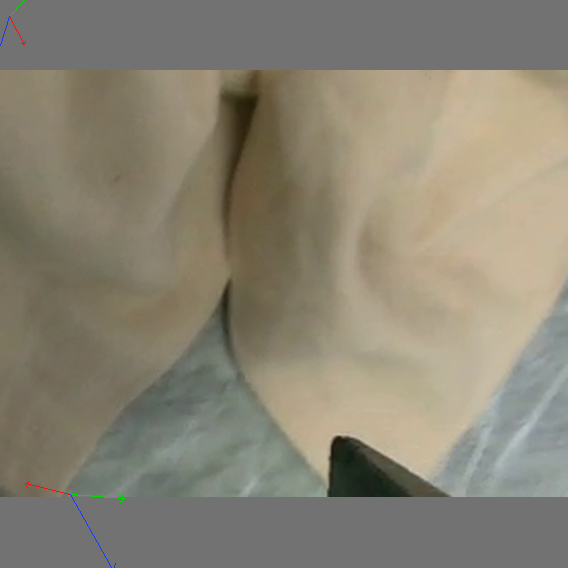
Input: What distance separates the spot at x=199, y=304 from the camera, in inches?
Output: Around 7.3 inches
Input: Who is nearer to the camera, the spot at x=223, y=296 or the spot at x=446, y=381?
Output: The spot at x=223, y=296
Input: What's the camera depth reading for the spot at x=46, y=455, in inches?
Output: Around 6.7 inches
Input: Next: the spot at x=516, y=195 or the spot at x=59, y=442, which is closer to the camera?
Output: The spot at x=59, y=442
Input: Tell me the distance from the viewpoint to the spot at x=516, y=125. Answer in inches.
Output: Around 7.8 inches
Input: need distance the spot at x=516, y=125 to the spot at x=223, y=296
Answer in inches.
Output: Around 3.0 inches
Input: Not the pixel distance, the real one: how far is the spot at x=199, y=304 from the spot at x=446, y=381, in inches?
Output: Around 4.4 inches
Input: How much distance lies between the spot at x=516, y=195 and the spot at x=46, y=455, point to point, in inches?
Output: Around 6.4 inches
